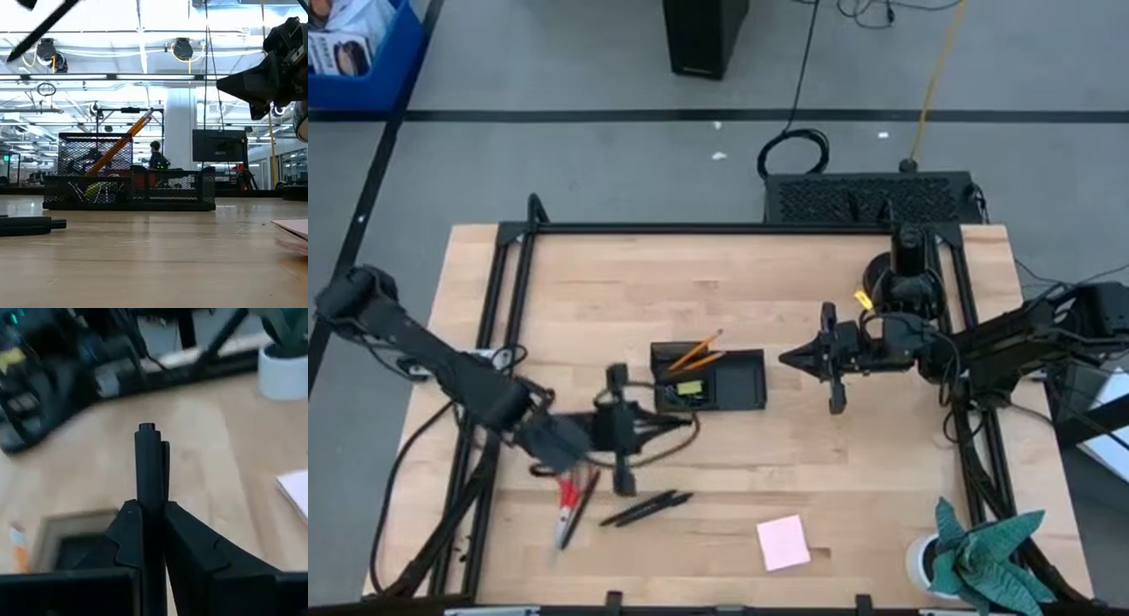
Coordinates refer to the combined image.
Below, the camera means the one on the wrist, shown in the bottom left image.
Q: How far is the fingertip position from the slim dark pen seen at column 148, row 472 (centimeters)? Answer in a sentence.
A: The gap is 1.8 centimetres.
